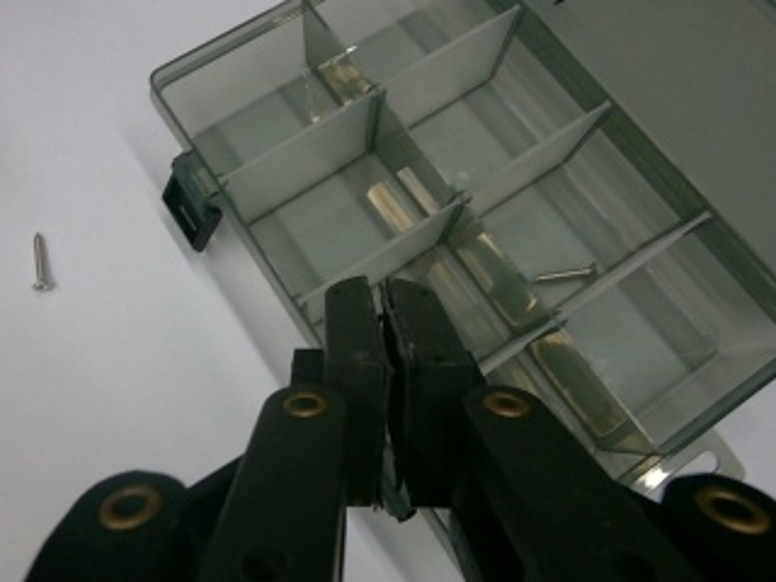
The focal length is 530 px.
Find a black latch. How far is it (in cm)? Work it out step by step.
Location: (195, 212)
Edge pixels: (172, 161), (210, 237)
Size in the image = √((210 - 172)² + (237 - 161)²) = 85 px
Physical size ≈ 3.0 cm
Distance from the camera = focal length × physical size / size in the image = 530 × 3.0 / 85 = 18.7 cm
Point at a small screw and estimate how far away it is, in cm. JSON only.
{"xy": [42, 284], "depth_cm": 20.5}
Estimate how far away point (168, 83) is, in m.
0.187
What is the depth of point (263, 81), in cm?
21.9
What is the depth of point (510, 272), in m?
0.170
